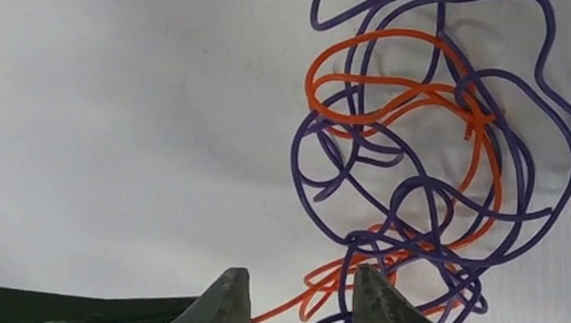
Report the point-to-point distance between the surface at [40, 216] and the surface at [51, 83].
Roughly 11.1 cm
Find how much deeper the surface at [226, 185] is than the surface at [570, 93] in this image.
Roughly 10.3 cm
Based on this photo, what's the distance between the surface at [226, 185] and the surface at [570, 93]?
Roughly 14.5 cm
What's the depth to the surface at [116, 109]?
Roughly 28.7 cm
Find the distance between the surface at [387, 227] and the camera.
Roughly 20.8 cm
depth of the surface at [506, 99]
Roughly 16.6 cm
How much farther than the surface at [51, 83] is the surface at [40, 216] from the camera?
Roughly 7.4 cm
